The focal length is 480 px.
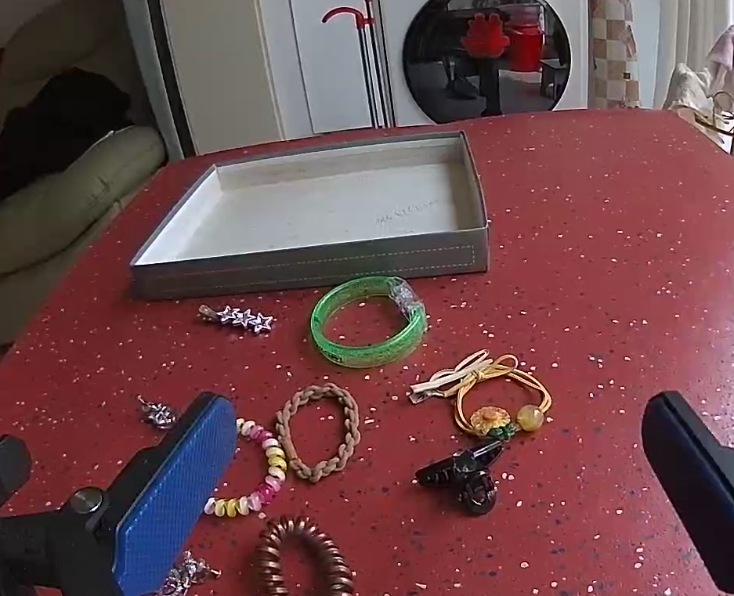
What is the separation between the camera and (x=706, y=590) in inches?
5.32

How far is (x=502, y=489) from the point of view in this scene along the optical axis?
205 millimetres

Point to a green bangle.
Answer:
(368, 321)

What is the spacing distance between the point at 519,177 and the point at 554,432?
0.296 metres

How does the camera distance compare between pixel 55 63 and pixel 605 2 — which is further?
pixel 55 63

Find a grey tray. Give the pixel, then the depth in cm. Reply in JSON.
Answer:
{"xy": [309, 266], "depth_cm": 34.2}

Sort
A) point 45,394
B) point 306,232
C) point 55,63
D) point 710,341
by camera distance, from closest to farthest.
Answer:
point 710,341, point 45,394, point 306,232, point 55,63

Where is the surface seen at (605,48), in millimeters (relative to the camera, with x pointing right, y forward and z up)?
(704, 1180, 750)

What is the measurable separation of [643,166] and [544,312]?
26.2 cm

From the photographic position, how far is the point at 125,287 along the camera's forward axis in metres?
0.416

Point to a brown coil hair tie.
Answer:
(303, 577)

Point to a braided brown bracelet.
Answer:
[319,431]

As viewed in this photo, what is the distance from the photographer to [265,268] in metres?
0.347

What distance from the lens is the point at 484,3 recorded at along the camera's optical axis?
111.4 cm

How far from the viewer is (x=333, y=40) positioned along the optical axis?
1262 mm

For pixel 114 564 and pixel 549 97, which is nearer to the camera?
pixel 114 564

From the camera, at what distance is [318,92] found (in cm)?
137.4

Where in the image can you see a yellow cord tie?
(503,403)

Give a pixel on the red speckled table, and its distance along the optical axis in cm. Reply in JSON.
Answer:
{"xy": [685, 290], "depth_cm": 27.6}

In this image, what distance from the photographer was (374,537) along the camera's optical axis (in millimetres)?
199

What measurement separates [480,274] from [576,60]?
1.198 m

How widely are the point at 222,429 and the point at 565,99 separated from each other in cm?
144.5

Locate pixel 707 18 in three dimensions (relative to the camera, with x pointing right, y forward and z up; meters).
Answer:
(0.815, 0.809, 0.682)
